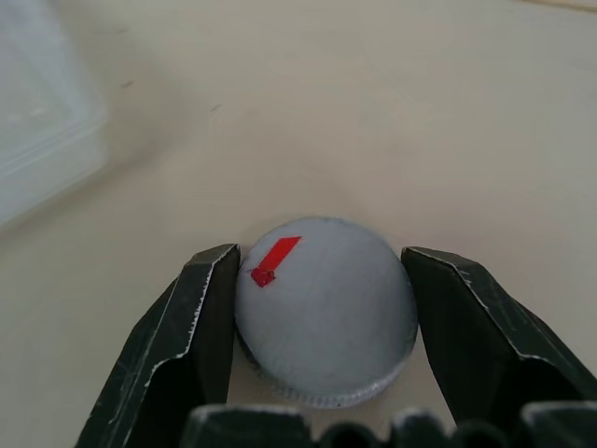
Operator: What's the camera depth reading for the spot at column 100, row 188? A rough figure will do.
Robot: 0.12 m from the camera.
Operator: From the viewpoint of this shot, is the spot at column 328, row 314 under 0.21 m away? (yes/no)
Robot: yes
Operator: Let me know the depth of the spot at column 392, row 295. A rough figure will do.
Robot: Roughly 0.09 m from the viewpoint.
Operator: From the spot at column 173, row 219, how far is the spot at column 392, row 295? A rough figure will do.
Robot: Close to 0.07 m.
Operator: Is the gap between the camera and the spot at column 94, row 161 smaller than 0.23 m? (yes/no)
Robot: yes
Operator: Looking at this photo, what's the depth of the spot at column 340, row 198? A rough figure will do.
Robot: I'd estimate 0.12 m.
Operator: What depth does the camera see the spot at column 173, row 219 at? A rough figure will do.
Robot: About 0.12 m from the camera.
